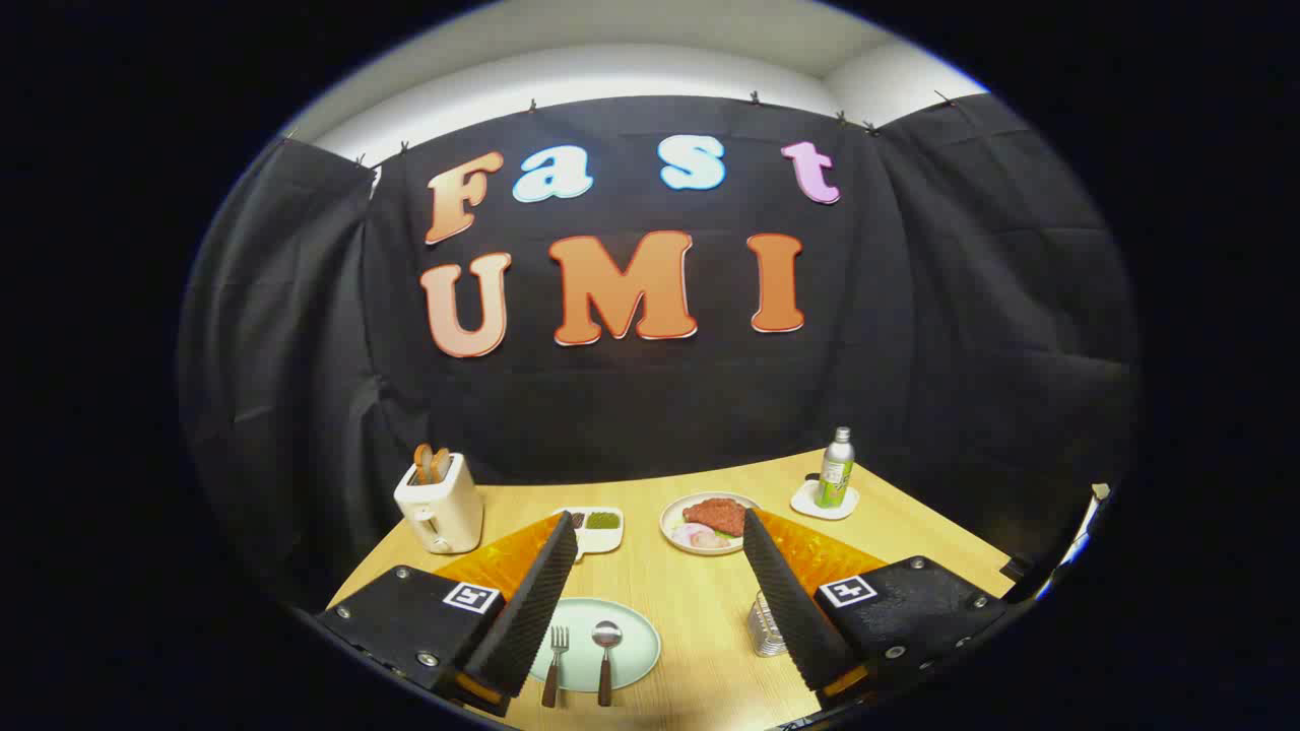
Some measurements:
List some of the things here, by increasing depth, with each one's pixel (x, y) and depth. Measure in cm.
white toaster: [445, 515], 44.6 cm
green bottle: [838, 459], 53.1 cm
cooked meat: [724, 515], 57.2 cm
white coaster: [802, 501], 60.7 cm

